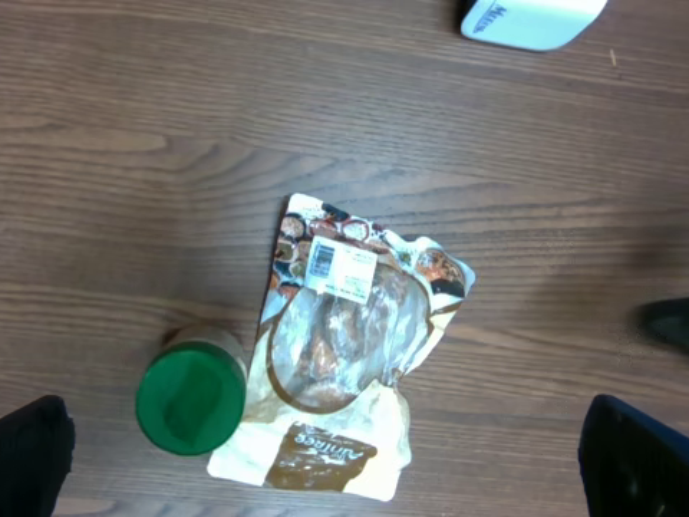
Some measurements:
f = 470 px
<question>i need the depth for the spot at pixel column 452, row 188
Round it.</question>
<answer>15 in or so.</answer>
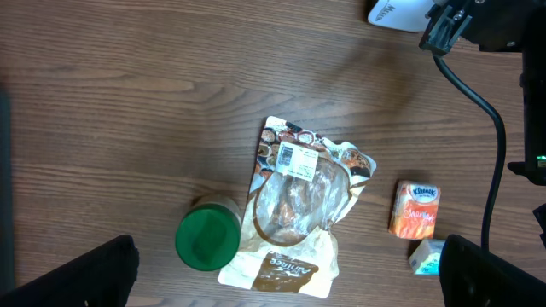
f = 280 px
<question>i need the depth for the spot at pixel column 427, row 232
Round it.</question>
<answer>14 in or so.</answer>
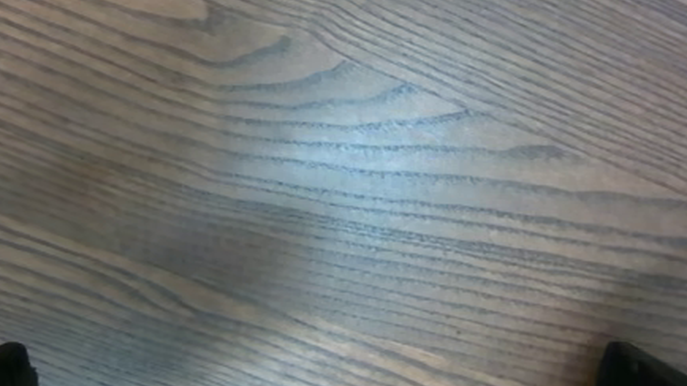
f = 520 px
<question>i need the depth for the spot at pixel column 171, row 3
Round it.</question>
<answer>9 in or so.</answer>
